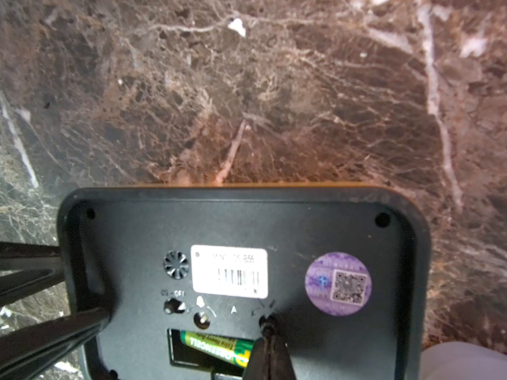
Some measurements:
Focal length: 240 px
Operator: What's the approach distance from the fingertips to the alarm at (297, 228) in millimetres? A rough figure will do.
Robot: approx. 11 millimetres
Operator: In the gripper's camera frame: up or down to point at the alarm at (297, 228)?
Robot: up
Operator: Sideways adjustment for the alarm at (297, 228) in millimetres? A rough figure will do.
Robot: 10 millimetres to the right
